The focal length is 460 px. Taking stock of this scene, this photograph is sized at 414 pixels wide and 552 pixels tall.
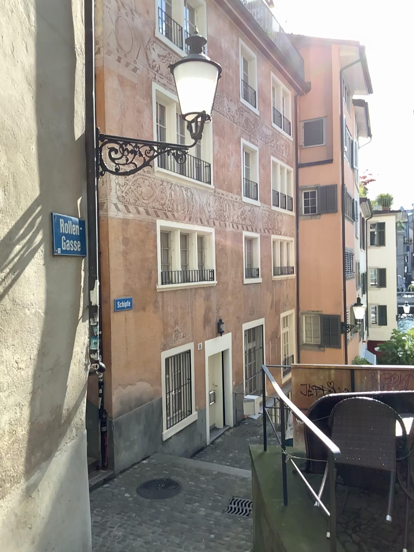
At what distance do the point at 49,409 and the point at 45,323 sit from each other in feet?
2.09

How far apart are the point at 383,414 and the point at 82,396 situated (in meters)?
2.33

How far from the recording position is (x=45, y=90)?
321 cm

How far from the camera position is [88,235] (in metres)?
3.76

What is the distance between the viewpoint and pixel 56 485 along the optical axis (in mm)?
3371

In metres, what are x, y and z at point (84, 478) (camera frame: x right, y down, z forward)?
(-1.03, 1.70, 3.82)

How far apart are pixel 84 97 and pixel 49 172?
846 millimetres

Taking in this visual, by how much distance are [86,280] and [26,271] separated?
89 cm

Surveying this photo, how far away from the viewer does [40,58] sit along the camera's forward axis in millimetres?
3154

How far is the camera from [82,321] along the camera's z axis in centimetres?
375

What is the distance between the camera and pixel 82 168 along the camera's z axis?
12.3 ft

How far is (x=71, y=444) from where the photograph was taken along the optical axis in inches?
143

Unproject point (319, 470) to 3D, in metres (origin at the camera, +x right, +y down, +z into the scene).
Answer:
(0.99, 1.74, 4.09)

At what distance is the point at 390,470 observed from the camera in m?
3.06

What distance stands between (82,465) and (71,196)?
7.19 ft

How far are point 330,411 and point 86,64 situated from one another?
10.9ft

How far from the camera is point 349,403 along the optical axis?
11.1 ft

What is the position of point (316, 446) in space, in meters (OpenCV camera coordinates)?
(0.99, 1.56, 4.18)
